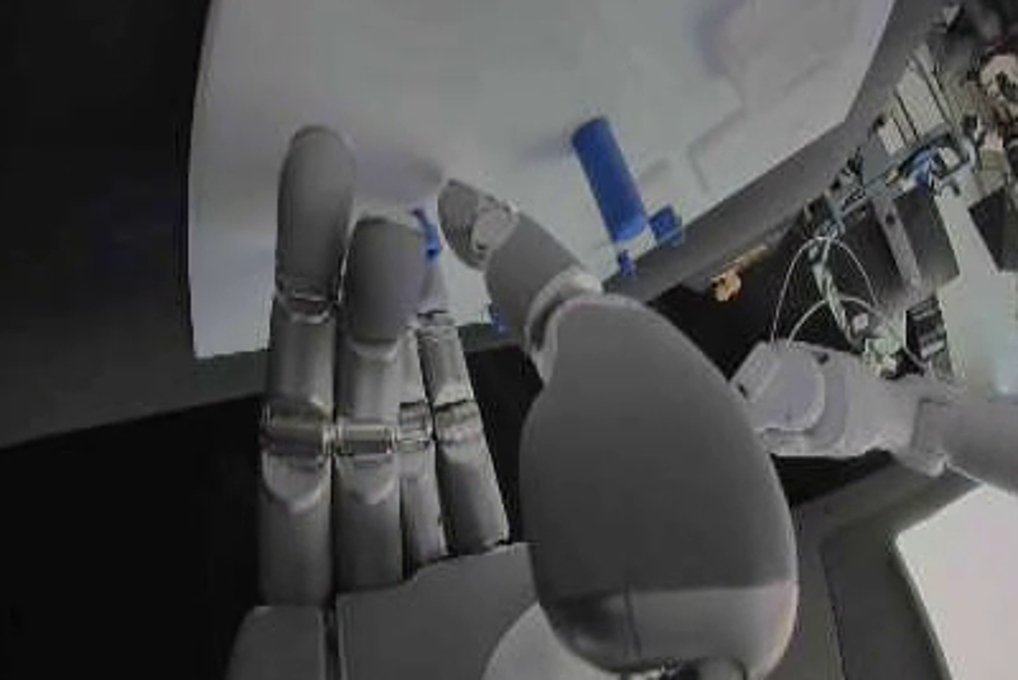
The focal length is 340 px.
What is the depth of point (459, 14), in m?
0.07
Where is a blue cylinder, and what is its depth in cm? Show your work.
Location: (609, 179)
Endpoints: (588, 124), (632, 235)
Size in pixels = sqrt((632 - 588)^2 + (235 - 124)^2) = 119 px
True size: about 4.1 cm
Distance = focal length * true size / size in pixels = 340 * 4.1 / 119 = 11.7 cm
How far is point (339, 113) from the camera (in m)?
0.08
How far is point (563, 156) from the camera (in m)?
0.15
